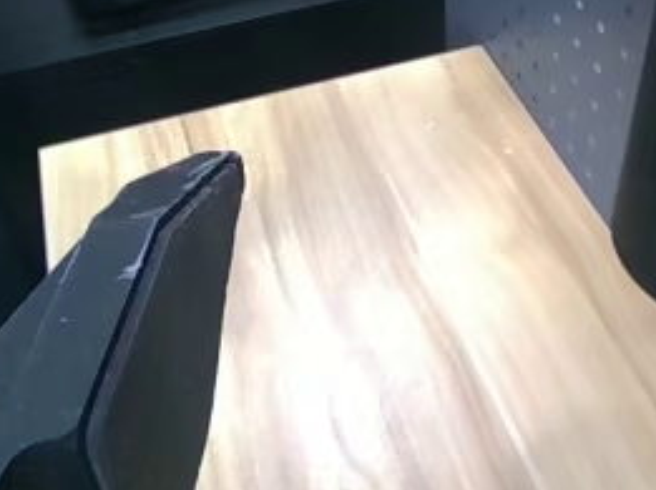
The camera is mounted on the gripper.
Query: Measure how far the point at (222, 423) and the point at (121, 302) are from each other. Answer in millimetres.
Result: Approximately 380 mm
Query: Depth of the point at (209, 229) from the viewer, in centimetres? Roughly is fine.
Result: Approximately 11 cm
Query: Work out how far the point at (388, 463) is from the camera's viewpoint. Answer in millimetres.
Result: Approximately 444 mm
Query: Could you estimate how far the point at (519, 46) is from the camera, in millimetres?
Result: Approximately 580 mm
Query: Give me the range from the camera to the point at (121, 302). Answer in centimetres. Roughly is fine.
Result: Approximately 9 cm
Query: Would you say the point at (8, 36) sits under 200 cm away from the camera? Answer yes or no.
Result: Yes
